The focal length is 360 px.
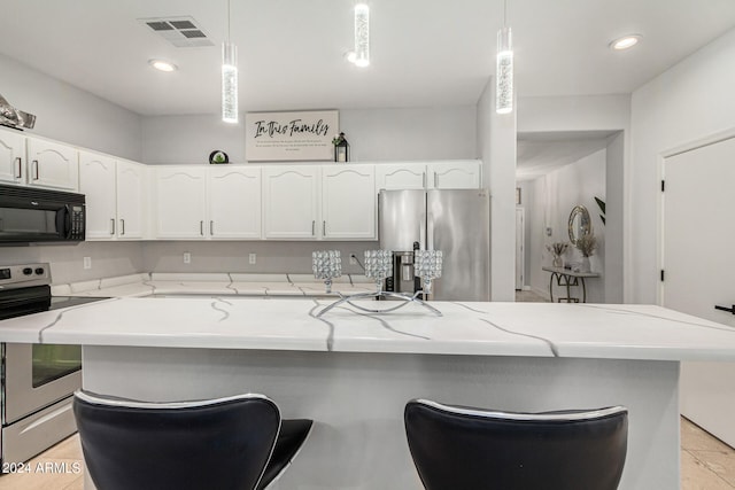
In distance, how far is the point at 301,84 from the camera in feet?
10.3

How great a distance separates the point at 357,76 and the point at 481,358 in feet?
8.24

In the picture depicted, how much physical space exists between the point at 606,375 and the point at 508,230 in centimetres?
195

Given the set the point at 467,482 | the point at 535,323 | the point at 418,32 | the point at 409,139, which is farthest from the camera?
the point at 409,139

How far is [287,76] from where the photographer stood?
2971 mm

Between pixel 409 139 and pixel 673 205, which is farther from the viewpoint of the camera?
pixel 409 139

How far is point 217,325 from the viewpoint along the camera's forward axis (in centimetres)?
122

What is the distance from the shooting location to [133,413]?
2.57 feet

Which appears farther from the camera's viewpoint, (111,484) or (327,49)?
(327,49)

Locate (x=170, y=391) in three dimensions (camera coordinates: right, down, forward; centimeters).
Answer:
(-72, 54, 134)

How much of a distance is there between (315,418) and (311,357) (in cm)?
22

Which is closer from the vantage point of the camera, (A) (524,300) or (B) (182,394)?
(B) (182,394)

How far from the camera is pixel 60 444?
2318 mm

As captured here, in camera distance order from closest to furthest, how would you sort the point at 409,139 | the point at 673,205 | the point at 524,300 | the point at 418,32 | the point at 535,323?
the point at 535,323 → the point at 418,32 → the point at 673,205 → the point at 409,139 → the point at 524,300

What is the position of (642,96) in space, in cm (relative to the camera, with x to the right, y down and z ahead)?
(238, -128, 316)

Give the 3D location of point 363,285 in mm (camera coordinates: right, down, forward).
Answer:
(-39, 395, 3584)

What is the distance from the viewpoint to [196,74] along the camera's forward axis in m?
2.92

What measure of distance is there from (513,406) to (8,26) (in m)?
3.45

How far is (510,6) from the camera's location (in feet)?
6.73

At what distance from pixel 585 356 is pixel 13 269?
9.21ft

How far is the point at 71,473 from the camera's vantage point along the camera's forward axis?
6.84 ft

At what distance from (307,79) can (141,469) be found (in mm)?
2911

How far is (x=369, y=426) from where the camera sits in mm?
1288
